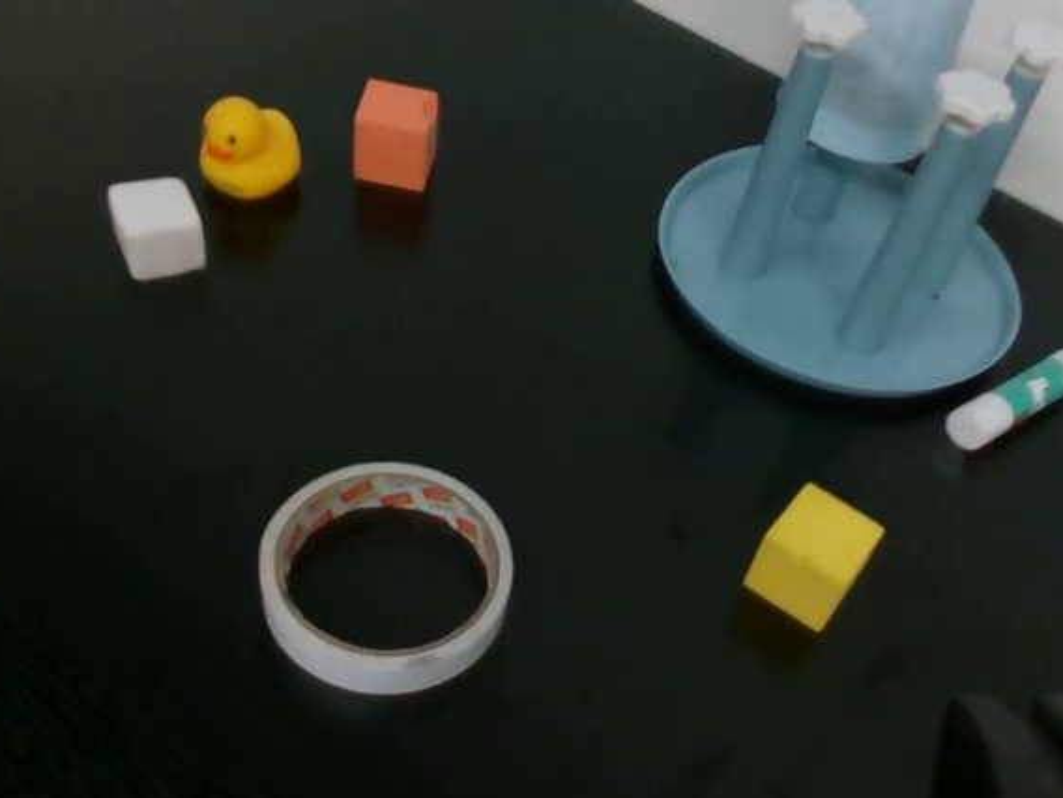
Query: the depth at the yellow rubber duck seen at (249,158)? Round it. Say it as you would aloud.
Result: twenty inches
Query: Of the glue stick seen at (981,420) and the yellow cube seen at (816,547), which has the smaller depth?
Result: the yellow cube
